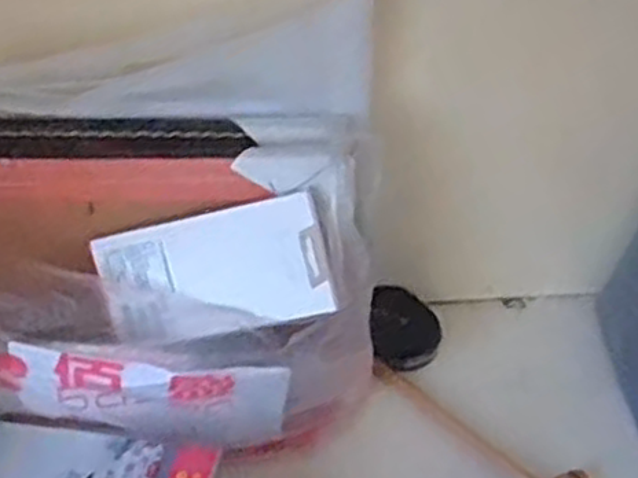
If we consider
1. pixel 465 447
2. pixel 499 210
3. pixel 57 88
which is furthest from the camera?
pixel 499 210

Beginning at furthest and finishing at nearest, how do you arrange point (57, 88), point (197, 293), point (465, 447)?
point (465, 447) → point (197, 293) → point (57, 88)

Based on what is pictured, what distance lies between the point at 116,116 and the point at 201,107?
0.061 m

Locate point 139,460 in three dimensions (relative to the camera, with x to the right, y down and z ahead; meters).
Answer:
(-0.141, 0.174, 0.716)

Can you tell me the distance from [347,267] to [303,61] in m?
0.157

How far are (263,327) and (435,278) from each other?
29.0 cm

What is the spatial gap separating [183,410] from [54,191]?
20.3 cm

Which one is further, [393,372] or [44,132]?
[393,372]

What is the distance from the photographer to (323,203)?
0.660 m

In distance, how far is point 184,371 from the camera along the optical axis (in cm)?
67.4

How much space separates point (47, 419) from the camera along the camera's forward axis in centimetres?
76.5

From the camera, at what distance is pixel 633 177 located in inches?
33.06

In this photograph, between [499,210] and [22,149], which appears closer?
[22,149]

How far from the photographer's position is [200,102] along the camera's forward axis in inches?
25.39

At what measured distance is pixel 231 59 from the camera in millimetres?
618

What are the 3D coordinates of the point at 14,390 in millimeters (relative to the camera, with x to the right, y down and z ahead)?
(-240, 120, 715)

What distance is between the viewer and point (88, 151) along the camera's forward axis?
67.2 centimetres

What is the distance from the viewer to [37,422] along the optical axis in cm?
77.3

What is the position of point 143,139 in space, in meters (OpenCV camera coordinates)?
(-0.131, -0.074, 0.668)

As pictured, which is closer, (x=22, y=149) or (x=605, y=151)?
(x=22, y=149)

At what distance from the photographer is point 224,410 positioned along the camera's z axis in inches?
28.87

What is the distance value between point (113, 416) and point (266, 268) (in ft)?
0.605

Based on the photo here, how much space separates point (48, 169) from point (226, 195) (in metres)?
0.133
